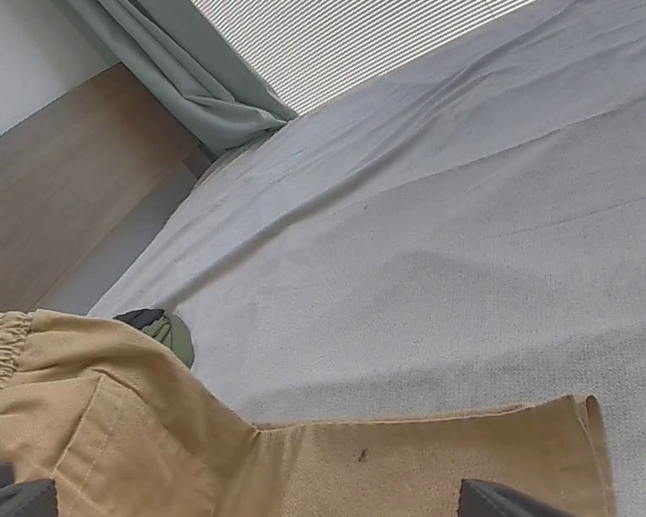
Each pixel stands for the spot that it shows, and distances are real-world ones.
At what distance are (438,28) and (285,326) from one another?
993 mm

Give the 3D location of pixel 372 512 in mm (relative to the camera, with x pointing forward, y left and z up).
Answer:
(237, -33, -149)

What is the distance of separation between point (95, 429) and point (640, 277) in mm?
334

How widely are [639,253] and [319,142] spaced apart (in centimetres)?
73.3

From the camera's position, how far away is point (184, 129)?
1.386 m

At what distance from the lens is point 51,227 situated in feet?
3.152

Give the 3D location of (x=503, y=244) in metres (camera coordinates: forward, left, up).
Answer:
(0.350, -0.149, 0.012)

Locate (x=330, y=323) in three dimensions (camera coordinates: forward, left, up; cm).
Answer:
(40.3, -0.7, -6.0)

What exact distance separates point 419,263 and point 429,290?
4.2cm

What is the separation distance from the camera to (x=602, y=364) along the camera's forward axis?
0.224 m

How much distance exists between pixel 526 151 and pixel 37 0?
1.472 metres

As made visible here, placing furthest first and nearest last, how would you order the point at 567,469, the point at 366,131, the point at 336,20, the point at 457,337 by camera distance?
the point at 336,20 > the point at 366,131 > the point at 457,337 > the point at 567,469

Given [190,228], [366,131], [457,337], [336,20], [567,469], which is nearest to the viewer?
[567,469]

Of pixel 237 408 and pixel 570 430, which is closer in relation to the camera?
pixel 570 430

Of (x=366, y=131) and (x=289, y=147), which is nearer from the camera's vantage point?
(x=366, y=131)

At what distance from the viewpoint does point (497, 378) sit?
0.259m

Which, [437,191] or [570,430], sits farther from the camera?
[437,191]

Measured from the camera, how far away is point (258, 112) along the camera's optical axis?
1245 mm

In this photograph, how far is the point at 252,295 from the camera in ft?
1.758

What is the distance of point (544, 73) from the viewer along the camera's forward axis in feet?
1.814

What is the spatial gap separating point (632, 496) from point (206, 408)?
0.811 ft

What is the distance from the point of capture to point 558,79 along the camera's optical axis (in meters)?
0.515

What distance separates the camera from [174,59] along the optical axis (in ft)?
3.857
